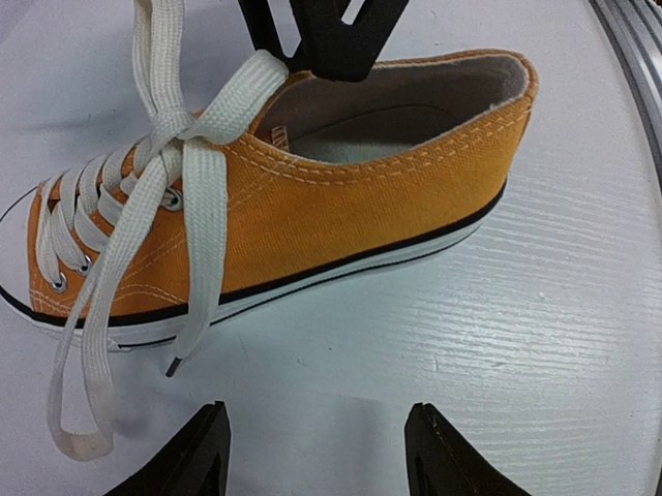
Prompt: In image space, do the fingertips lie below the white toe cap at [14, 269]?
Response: Yes

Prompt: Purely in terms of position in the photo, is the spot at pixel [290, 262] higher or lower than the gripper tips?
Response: Higher

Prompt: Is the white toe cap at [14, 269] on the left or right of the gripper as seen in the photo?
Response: Left

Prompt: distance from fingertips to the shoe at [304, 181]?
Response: Approximately 7.0 centimeters

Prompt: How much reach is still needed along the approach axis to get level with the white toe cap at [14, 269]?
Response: Approximately 3.8 centimeters

